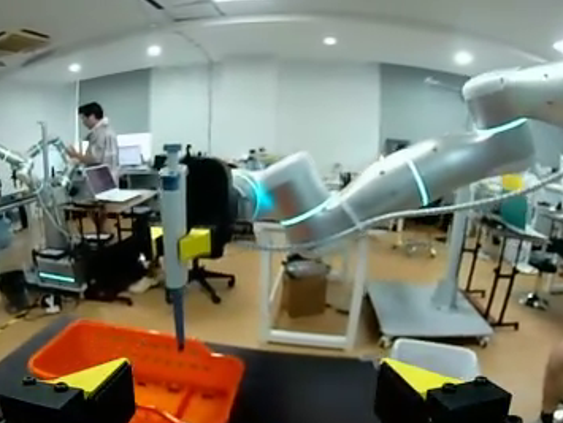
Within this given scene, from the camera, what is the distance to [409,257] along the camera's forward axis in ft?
11.554

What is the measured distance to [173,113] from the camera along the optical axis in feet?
16.904

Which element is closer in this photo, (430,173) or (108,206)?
(430,173)

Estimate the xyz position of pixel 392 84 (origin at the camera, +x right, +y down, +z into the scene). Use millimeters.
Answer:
(1774, -2022, 4880)

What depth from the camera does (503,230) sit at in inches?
75.96

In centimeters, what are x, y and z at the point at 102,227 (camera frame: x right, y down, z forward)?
(-162.4, 12.2, 275.8)

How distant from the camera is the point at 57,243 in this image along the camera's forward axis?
2414 millimetres

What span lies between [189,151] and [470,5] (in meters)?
3.821

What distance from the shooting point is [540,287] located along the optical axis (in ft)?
8.220

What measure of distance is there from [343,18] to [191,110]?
2917 mm

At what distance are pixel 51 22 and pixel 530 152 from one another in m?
4.000

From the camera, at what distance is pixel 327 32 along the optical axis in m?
3.653

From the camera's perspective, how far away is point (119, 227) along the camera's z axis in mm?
2672

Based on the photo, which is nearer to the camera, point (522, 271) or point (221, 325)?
point (221, 325)

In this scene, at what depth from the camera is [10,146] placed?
12.844ft

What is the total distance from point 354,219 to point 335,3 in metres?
3.285

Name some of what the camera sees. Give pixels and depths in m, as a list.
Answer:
- orange bin [143,385]: 0.450 m

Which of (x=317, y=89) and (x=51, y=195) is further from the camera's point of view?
(x=317, y=89)
